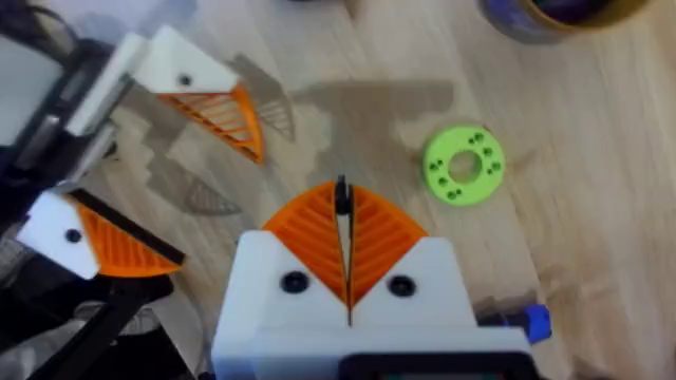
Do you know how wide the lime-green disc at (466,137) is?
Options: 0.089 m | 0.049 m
0.089 m
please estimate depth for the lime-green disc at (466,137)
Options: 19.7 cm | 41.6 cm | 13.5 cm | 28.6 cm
41.6 cm
